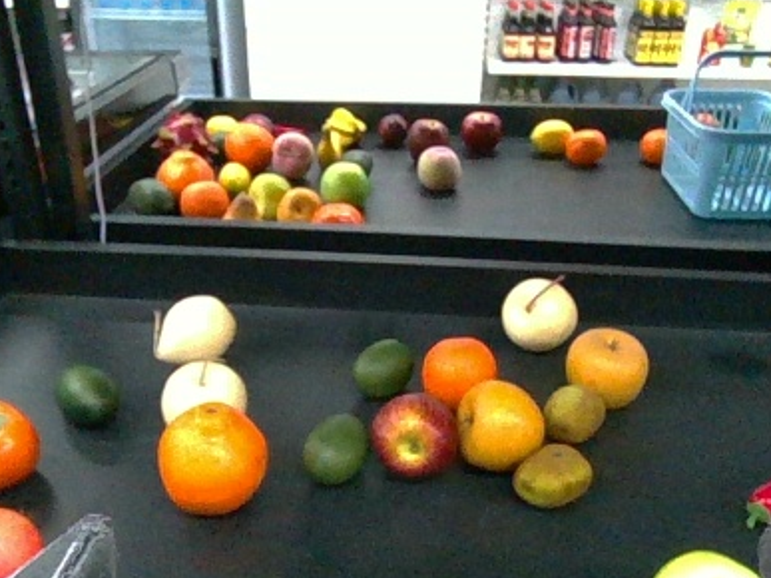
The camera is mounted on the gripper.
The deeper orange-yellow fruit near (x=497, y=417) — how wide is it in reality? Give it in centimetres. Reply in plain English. The deeper orange-yellow fruit near (x=497, y=417) measures 8.1 centimetres across.
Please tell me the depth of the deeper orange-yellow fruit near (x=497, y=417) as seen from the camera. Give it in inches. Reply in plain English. From the viewpoint of this photo, the deeper orange-yellow fruit near (x=497, y=417) is 29.1 inches away.
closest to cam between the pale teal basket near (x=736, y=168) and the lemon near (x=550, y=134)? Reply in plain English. Weighing the pale teal basket near (x=736, y=168) against the lemon near (x=550, y=134) for camera distance, the nearer is the pale teal basket.
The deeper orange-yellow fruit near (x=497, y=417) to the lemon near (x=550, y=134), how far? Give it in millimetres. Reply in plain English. The deeper orange-yellow fruit near (x=497, y=417) and the lemon near (x=550, y=134) are 1104 millimetres apart.
